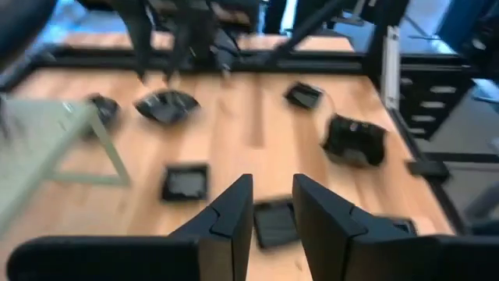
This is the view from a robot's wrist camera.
> Along the gripper's forward direction, how far do the fingertips have left to the pale green perforated stand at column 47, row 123, in meters?
About 0.13 m
> side-to-side offset of the pale green perforated stand from fingertips
Report lengths in meters.
0.20 m left
